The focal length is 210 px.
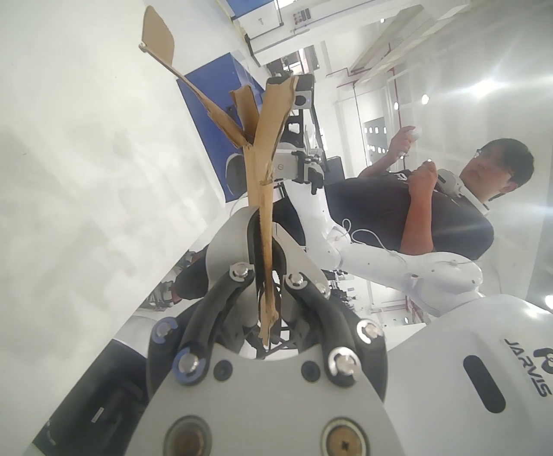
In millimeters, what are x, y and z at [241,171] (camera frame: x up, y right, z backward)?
(83, -39, -305)

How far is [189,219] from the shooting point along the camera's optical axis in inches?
18.34

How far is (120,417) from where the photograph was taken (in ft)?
1.788

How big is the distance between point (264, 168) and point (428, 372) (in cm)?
36.5

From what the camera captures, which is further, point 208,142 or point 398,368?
point 208,142

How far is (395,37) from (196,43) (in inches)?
243.10

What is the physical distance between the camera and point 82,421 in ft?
1.530

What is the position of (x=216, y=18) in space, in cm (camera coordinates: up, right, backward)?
(366.7, -90.7, -337.8)

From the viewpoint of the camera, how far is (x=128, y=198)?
1.066 ft

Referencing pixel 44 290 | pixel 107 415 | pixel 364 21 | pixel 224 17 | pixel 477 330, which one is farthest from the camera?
pixel 364 21

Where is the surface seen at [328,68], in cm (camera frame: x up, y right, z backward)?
(526.4, 198.1, -659.5)

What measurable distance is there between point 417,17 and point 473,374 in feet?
25.128

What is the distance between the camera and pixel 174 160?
45.8 centimetres

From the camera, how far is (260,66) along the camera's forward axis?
577.1 centimetres

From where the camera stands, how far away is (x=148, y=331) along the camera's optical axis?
65.2 cm

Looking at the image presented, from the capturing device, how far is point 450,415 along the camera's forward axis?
0.223 m

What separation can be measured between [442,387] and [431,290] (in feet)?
0.791

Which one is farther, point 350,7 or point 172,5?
point 350,7

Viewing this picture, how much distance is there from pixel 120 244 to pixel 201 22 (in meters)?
3.846

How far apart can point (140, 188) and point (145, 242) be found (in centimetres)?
9.4

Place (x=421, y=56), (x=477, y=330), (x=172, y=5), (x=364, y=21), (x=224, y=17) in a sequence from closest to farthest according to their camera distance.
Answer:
(x=477, y=330)
(x=172, y=5)
(x=224, y=17)
(x=364, y=21)
(x=421, y=56)

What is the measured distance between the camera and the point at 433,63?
4826 mm

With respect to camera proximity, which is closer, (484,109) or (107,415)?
(107,415)
